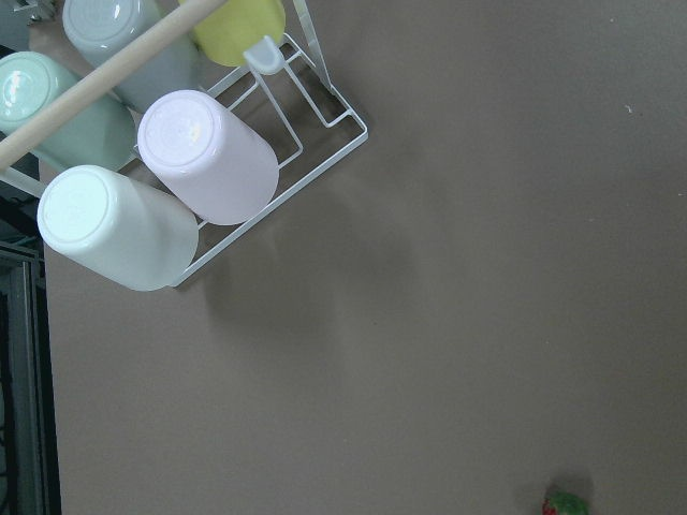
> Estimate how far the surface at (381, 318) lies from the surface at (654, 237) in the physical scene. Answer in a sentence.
The distance is about 23.2 cm.
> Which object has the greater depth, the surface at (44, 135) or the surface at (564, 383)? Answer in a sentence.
The surface at (564, 383) is farther.
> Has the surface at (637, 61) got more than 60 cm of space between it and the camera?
no
